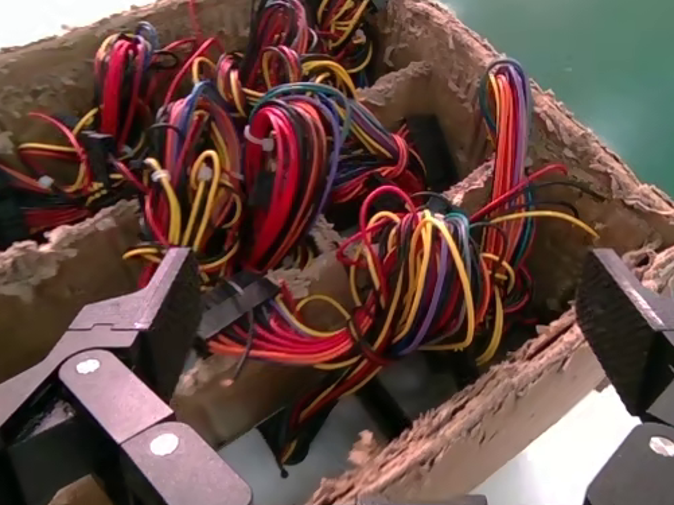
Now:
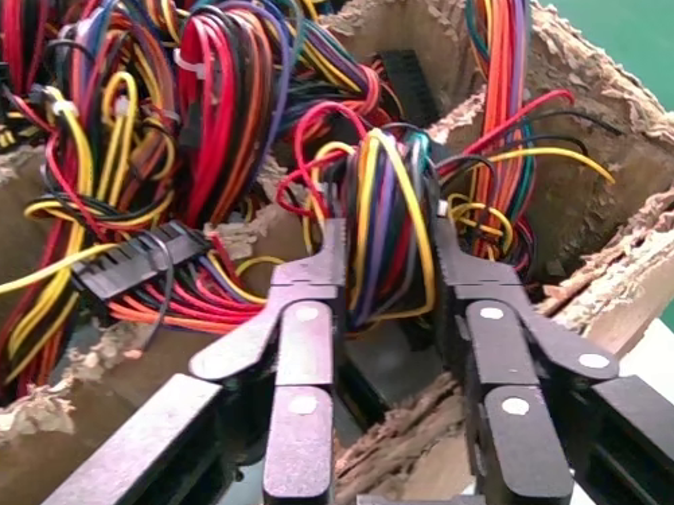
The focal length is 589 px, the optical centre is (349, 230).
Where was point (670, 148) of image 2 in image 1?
[643, 214]
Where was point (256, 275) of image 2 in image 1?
[310, 311]
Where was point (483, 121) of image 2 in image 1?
[492, 187]
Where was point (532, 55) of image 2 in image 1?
[533, 132]
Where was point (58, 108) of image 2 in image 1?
[157, 176]
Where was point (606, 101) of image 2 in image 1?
[592, 173]
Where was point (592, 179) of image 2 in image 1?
[582, 234]
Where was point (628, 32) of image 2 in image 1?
[641, 60]
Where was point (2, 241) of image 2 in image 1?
[98, 275]
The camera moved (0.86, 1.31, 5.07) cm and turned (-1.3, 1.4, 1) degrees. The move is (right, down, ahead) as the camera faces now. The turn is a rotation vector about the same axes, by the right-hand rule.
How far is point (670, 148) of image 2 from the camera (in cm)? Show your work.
In image 1: (643, 214)
Lens distortion: small
Without the rotation = (643, 214) rotated by (1.3, -1.4, -1) degrees = (625, 196)
Disparity in y = 196 - 148 = 48 px
Pixels from centre = 196 - 230 = -34 px
Depth = (focal length * move down - pixels from centre * move ahead) / disparity = (589 * 1.31 - (-34) * 5.07) / 48 = (771.59 - (-172.38)) / 48 = 943.97 / 48 = 19.7 cm
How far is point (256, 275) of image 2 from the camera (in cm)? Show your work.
In image 1: (310, 311)
Lens distortion: small
Without the rotation = (310, 311) rotated by (1.3, -1.4, -1) degrees = (297, 298)
Disparity in x = 297 - 256 = 41 px
Pixels from centre = 297 - 349 = -52 px
Depth = (focal length * move right - pixels from centre * move ahead) / disparity = (589 * 0.86 - (-52) * 5.07) / 41 = (506.54 - (-263.64)) / 41 = 770.18 / 41 = 18.8 cm
